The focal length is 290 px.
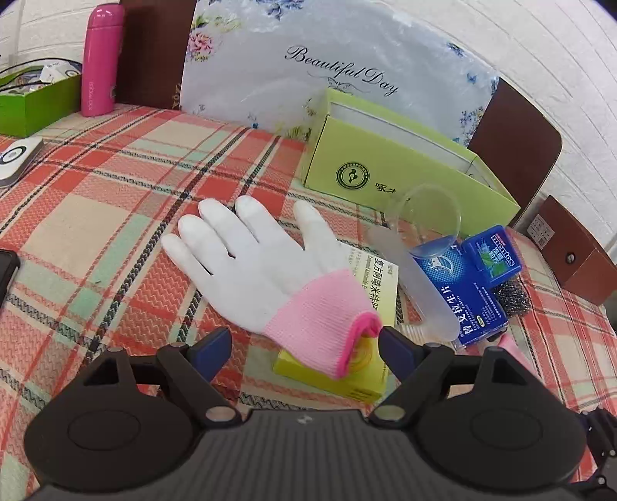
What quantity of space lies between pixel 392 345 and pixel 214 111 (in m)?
0.44

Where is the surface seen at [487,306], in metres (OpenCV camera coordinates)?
(0.160, 0.040, 0.212)

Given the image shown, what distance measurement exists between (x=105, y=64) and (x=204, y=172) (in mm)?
295

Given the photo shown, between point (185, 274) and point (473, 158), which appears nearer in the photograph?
point (185, 274)

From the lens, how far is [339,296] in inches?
6.58

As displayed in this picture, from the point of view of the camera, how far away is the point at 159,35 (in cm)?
30.4

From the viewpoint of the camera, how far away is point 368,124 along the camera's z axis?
15.41 inches

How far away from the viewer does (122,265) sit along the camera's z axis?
0.573 ft

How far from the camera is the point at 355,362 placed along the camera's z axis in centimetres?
15.8

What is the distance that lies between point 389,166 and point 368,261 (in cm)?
12.1

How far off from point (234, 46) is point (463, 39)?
358 mm

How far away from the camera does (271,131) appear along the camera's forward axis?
0.43 metres

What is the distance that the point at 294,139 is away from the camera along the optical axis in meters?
0.43

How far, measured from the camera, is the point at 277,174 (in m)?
0.31

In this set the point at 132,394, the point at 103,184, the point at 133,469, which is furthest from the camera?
the point at 103,184

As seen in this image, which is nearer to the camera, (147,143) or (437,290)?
(437,290)

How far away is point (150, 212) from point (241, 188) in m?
0.10

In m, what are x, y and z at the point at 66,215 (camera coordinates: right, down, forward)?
(-0.205, -0.039, 0.182)

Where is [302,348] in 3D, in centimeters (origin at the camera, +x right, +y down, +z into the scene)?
(-0.1, 4.8, 15.3)

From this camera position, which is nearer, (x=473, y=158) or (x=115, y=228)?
(x=115, y=228)

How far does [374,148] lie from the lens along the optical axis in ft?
0.88

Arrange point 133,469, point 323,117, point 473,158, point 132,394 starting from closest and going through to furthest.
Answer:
point 133,469 → point 132,394 → point 323,117 → point 473,158
